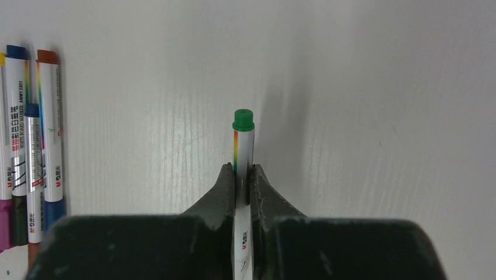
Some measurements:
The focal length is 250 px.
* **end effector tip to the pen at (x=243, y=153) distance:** 0.028 metres
